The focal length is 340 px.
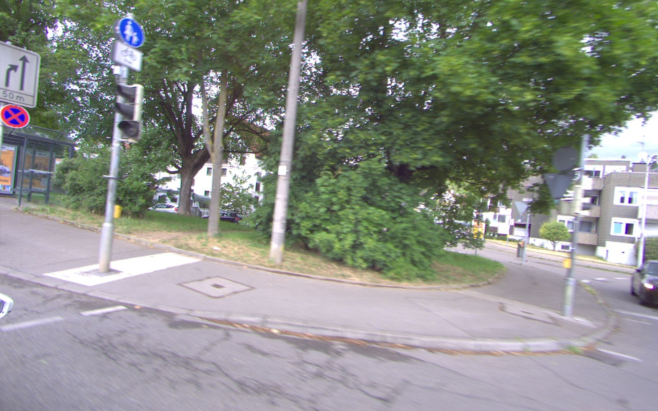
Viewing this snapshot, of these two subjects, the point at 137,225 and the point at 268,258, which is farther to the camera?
the point at 137,225

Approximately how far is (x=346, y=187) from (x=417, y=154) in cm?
191

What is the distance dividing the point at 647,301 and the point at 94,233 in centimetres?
1623

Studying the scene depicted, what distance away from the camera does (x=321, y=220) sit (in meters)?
8.90

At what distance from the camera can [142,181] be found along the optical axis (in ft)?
37.5

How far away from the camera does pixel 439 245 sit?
8.49 m

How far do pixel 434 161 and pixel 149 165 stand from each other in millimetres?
9561

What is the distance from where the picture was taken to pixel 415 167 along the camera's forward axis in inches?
298

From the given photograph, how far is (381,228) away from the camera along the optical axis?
27.7 ft

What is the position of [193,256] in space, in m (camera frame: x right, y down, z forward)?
(-3.06, 0.90, 7.55)

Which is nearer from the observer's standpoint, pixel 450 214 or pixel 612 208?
pixel 450 214

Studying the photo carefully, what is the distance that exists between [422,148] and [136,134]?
18.7ft

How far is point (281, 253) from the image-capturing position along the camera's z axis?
25.5 ft

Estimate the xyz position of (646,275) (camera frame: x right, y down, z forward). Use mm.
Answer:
(10730, 2002, 11467)

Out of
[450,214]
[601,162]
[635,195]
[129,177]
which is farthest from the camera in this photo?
[601,162]

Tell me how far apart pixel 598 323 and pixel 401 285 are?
428 cm

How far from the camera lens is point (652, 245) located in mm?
27359

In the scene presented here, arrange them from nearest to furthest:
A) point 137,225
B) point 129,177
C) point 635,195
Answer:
point 137,225
point 129,177
point 635,195

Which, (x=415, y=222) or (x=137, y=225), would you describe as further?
(x=137, y=225)

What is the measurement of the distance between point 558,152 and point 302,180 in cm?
672

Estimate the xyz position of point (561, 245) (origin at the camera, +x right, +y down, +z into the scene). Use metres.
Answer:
(25.58, 3.25, 37.44)

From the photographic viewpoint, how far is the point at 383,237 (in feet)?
28.8

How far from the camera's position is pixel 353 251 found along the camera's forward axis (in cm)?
869
